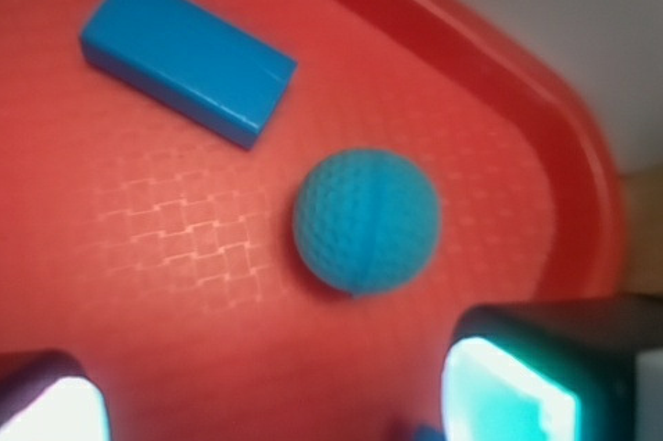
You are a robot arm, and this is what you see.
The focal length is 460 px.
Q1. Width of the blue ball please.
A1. 3.8 cm

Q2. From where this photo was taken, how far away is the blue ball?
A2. 11.2 cm

